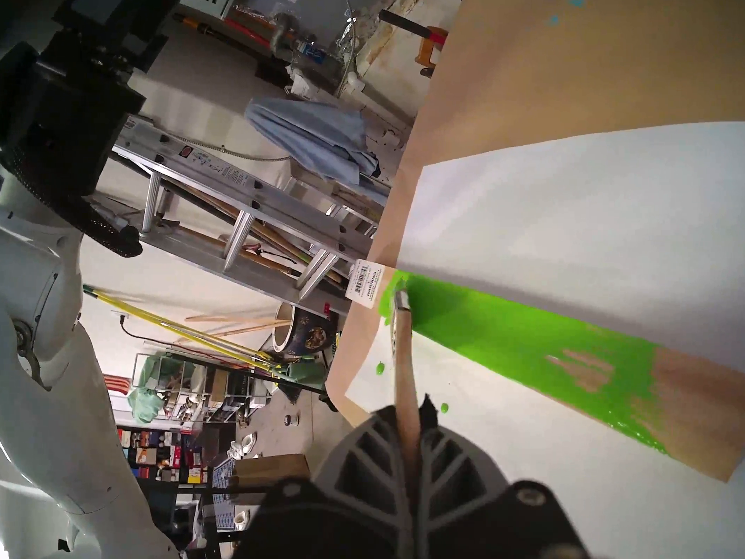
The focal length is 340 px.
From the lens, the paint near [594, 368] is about 0.139 meters away.
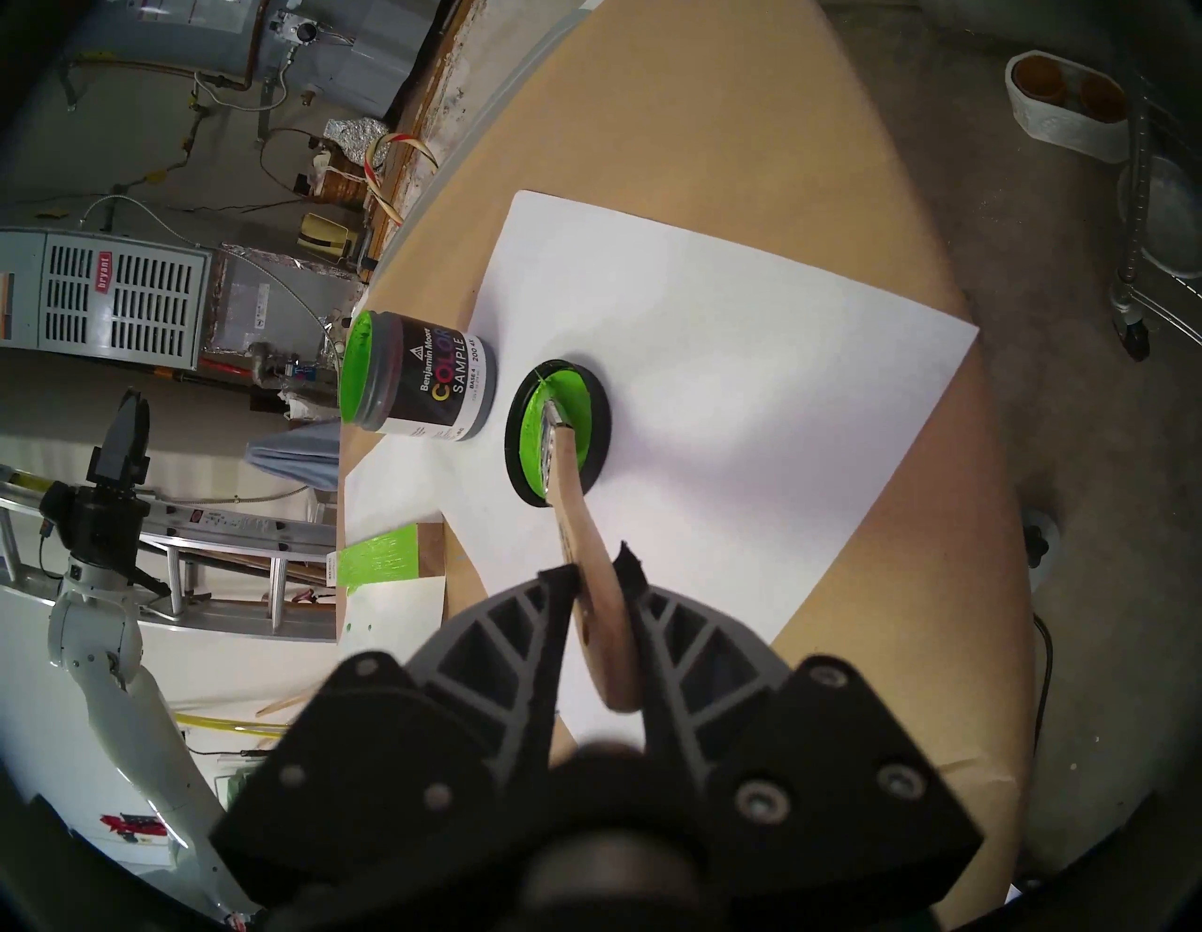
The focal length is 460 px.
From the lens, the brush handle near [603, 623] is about 0.104 meters away.
